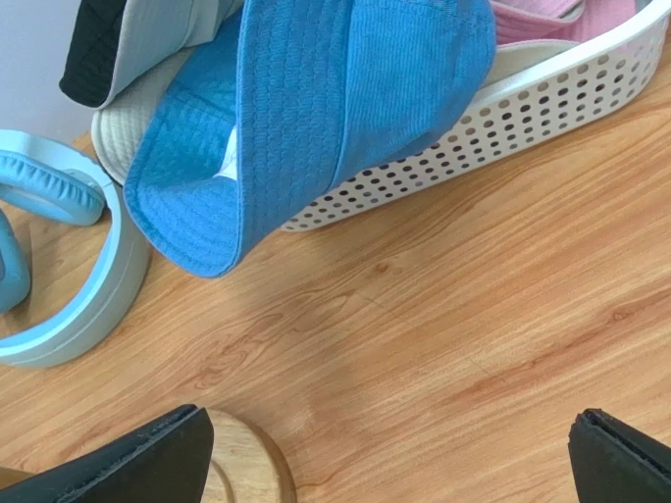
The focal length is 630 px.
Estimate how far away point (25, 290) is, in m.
0.571
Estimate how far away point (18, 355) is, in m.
0.487
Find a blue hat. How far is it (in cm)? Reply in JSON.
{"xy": [332, 81], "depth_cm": 27.1}
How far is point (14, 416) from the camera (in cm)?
52.7
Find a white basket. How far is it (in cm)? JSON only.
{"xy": [576, 86], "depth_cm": 36.2}
